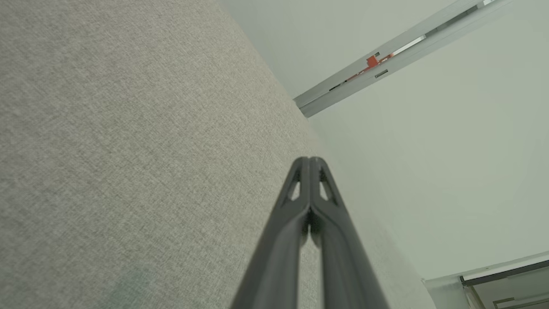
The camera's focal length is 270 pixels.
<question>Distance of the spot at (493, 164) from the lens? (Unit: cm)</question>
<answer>About 75.7 centimetres.</answer>
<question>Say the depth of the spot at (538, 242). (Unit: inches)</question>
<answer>About 35.3 inches.</answer>
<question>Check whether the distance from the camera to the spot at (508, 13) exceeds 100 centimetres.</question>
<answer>No.</answer>
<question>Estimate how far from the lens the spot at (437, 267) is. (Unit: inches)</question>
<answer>About 43.1 inches.</answer>
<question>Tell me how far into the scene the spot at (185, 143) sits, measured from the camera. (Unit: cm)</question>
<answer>About 21.2 centimetres.</answer>
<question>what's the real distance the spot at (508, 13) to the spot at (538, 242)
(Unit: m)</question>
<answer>About 0.874 metres.</answer>
